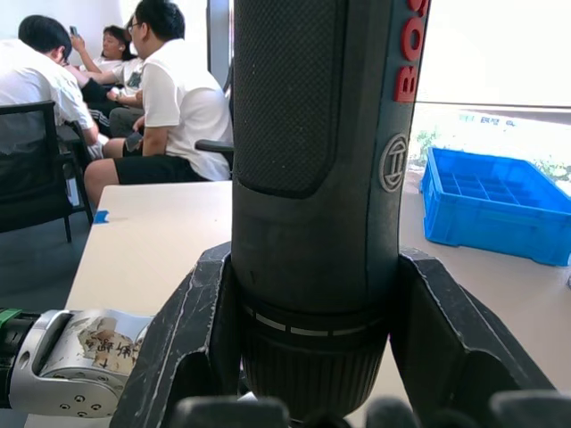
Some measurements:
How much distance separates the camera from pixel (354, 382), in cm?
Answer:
7.9 centimeters.
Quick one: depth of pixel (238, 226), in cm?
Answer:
Estimated at 7.1 centimeters.
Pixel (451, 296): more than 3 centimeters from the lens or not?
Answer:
Yep.
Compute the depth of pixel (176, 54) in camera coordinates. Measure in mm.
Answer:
1363 millimeters, roughly.
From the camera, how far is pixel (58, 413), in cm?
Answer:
Depth: 21.5 centimeters.
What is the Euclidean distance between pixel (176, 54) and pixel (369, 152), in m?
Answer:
Looks like 1.504 meters.
